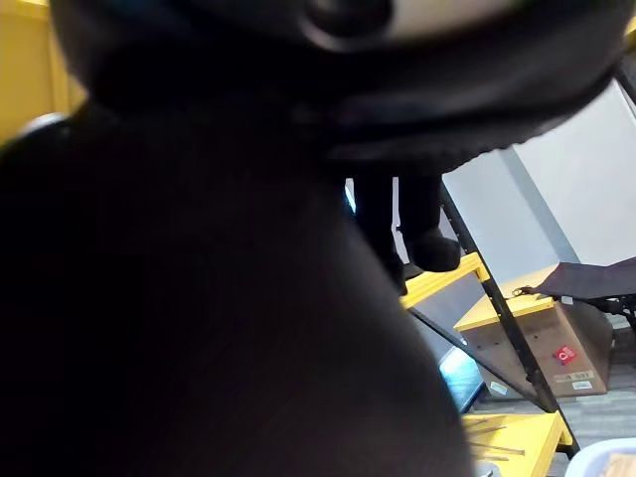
### I want to know how far the spot at x=537, y=385 is from the camera. In mm, please.
The spot at x=537, y=385 sits about 907 millimetres away.

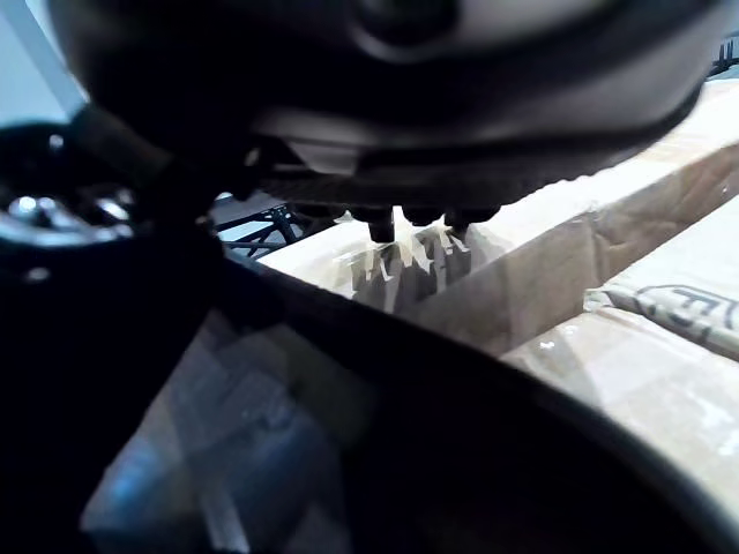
### I want to know how far the spot at x=352, y=170 is from the camera. In mm, please.
The spot at x=352, y=170 sits about 62 millimetres away.

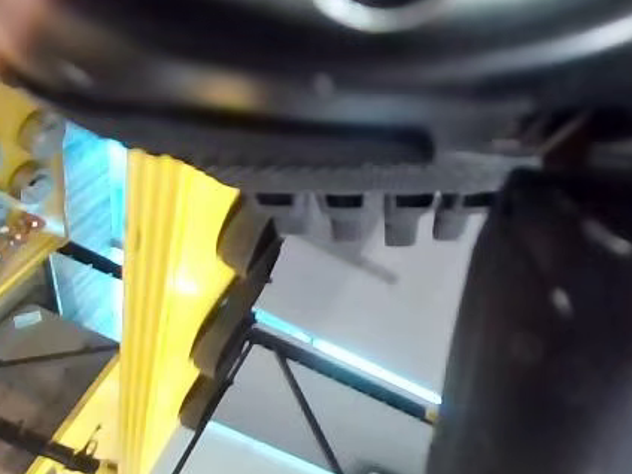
### I want to know how far the spot at x=328, y=167 is from the camera. In mm, please.
The spot at x=328, y=167 sits about 69 millimetres away.

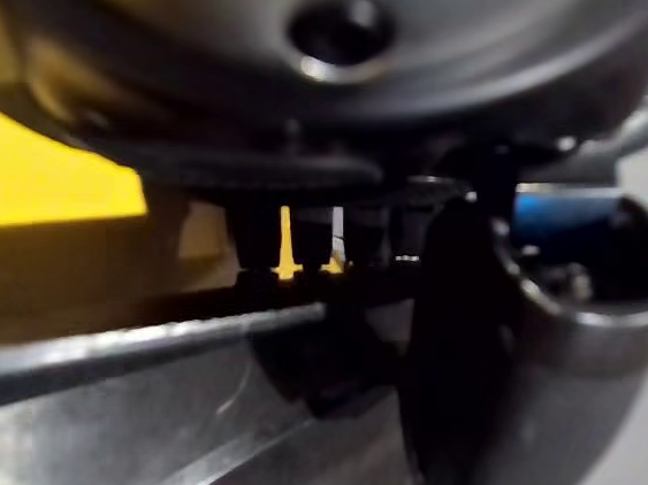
### I want to know how far the spot at x=196, y=366 is from the camera. In mm, please.
The spot at x=196, y=366 sits about 72 millimetres away.

